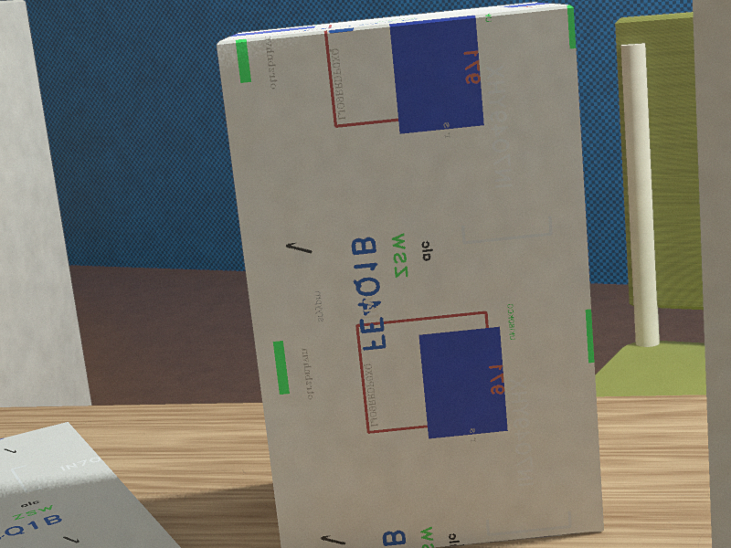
- does the spot at pixel (674, 115) sit closer to the lens than the box near (418, 276) does
A) No B) Yes
- A) No
- does the spot at pixel (712, 351) sit closer to the lens than the spot at pixel (321, 511) does
A) No B) Yes
- B) Yes
- does the spot at pixel (426, 29) sit closer to the lens than the spot at pixel (236, 427) does
A) No B) Yes
- B) Yes
- How far away does the spot at pixel (343, 310) sit from the point where this was shot?
A) 20.5in B) 13.7in
- B) 13.7in
- Say how far the spot at pixel (321, 511) is from the spot at pixel (343, 310).
A) 2.5in B) 4.2in
- A) 2.5in
- I want to know how far the spot at pixel (337, 188) is from the camera.
A) 9.0in B) 13.4in
- B) 13.4in
- Determine the distance from the box near (418, 276) to the spot at pixel (236, 427).
A) 6.7in B) 3.6in
- A) 6.7in
